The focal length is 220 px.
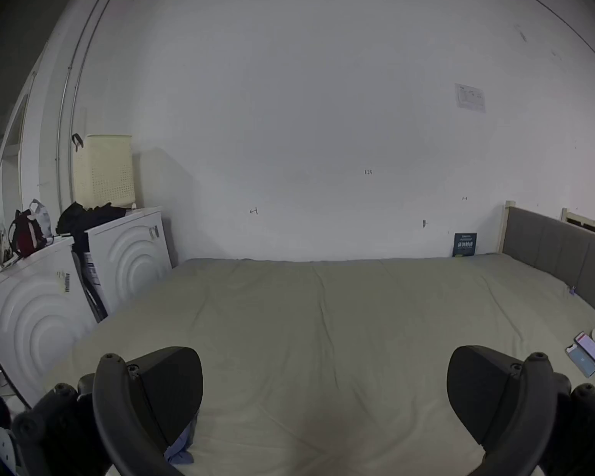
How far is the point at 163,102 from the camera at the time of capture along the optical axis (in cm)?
113.8

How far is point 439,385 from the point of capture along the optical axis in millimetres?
345

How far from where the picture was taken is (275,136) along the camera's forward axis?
3.648 ft

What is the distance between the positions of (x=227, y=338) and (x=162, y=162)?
4.115 feet

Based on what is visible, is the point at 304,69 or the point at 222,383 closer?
the point at 222,383

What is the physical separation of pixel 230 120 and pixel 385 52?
3.192ft

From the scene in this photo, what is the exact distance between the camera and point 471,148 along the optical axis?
93.3cm

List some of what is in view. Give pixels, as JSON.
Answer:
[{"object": "shirt", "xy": [183, 446]}]

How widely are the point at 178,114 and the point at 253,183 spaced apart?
2.379ft

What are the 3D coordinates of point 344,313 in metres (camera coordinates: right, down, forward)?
(0.150, 0.247, 0.671)

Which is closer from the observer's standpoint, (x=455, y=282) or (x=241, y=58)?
(x=455, y=282)

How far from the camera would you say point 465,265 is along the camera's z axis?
2.907 ft

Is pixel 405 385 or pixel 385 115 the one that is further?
pixel 385 115

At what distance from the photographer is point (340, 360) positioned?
0.48m

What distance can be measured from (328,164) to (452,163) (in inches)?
28.60

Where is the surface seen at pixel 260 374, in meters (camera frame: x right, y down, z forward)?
(-0.098, 0.327, 0.458)

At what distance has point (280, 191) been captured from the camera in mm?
1187

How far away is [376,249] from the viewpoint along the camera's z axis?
1.19m
